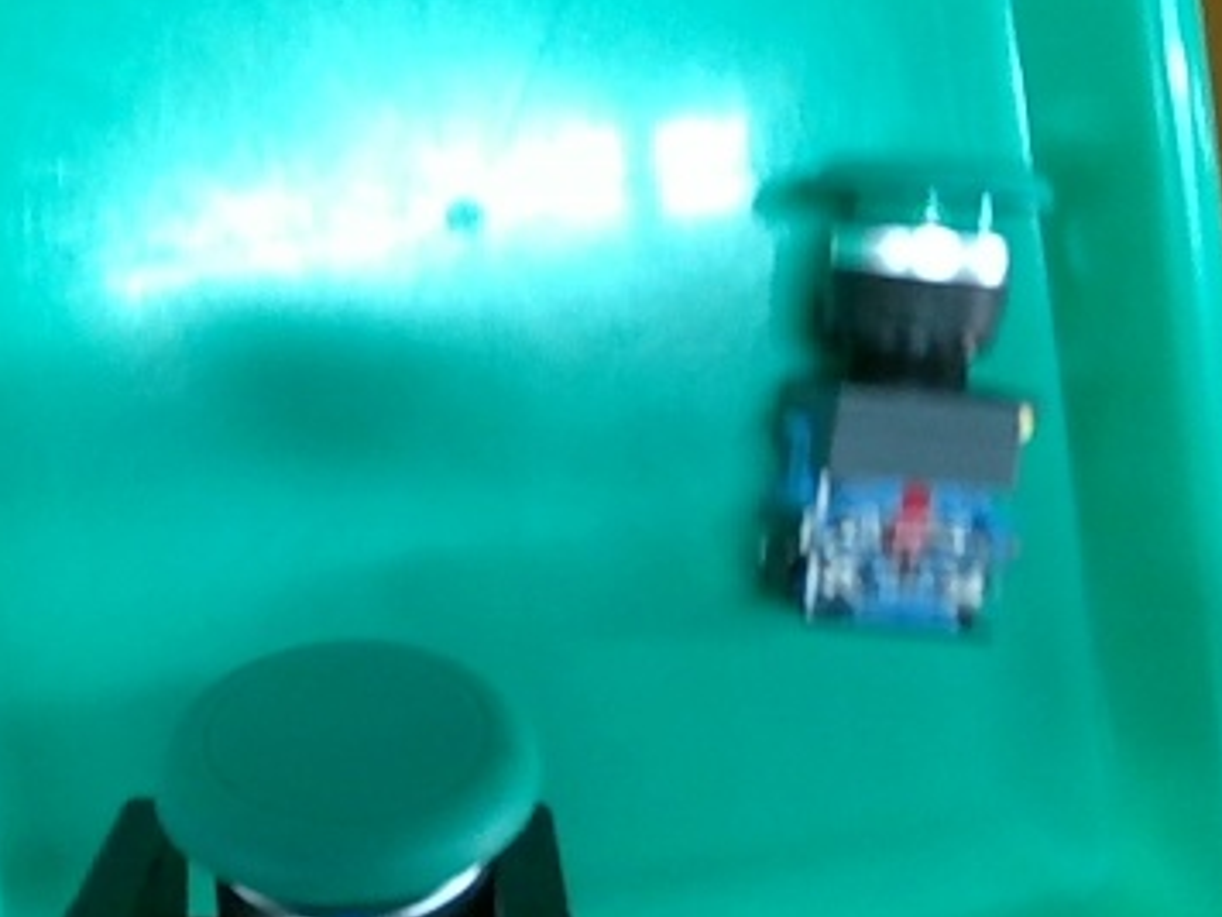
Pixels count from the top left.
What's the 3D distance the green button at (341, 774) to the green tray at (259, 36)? Approximately 14.7cm.
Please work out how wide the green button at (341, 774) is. Approximately 3.7cm.
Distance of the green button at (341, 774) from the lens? Approximately 13.3cm.
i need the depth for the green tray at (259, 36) Approximately 23.7cm.
